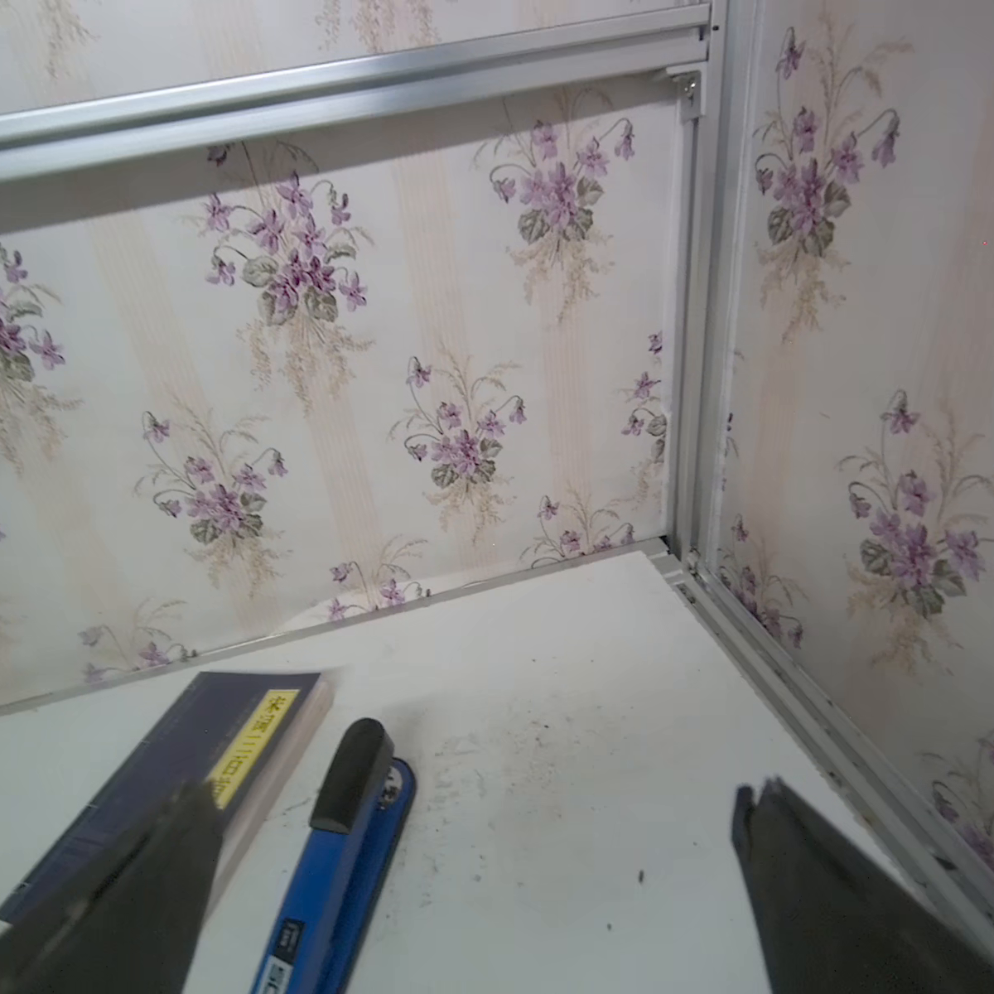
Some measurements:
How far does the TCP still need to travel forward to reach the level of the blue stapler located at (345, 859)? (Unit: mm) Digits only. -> 126
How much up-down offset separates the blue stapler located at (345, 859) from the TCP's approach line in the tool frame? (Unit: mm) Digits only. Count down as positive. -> +214
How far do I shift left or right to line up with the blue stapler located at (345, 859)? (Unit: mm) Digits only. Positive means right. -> -66
